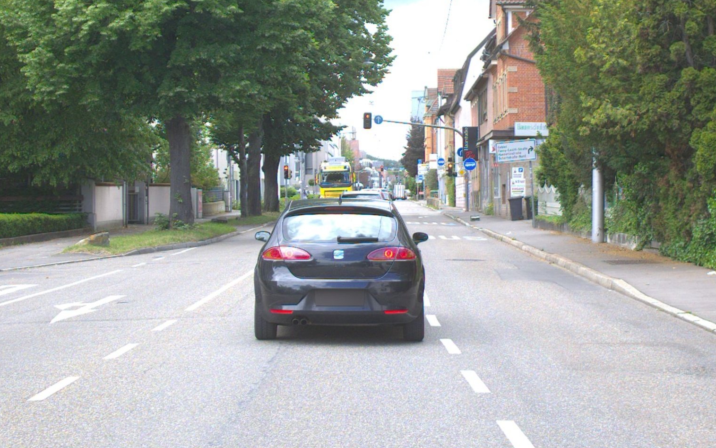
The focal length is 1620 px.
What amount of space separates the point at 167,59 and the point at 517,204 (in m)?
27.8

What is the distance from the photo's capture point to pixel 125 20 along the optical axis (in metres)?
47.6

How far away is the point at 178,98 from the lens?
4913 centimetres

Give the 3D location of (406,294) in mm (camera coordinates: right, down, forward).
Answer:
(463, 667, 15403)

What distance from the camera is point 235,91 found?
49.5 m

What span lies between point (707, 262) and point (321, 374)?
16004 millimetres

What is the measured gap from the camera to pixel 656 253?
114 feet

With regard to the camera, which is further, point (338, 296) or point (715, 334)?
point (715, 334)

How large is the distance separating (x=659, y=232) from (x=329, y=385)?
2297cm

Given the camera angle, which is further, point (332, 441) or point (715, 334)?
point (715, 334)

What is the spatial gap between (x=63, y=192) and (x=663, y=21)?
33.6 m

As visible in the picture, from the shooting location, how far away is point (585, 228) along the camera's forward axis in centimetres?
4739

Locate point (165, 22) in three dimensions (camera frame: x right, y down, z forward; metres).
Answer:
(-5.66, -5.89, 47.55)

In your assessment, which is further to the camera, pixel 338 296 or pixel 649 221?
pixel 649 221

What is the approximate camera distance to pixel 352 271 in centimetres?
1540

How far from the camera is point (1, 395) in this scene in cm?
1246

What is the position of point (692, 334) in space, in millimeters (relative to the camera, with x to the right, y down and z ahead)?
(3724, 1219, 18051)

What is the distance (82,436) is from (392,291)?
5670mm

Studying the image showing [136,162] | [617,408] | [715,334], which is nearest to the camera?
[617,408]

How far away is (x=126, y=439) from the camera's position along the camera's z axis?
10.0m

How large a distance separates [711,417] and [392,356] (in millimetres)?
4646

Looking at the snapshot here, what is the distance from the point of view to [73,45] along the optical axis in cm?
4978

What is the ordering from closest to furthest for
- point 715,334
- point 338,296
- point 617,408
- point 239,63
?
1. point 617,408
2. point 338,296
3. point 715,334
4. point 239,63
